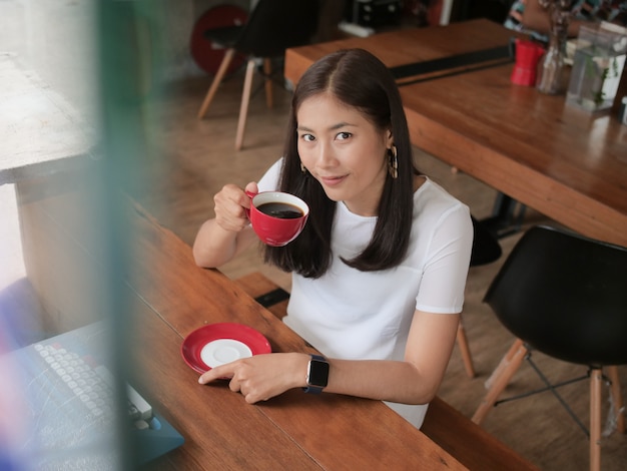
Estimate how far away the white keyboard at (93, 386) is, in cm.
73.0
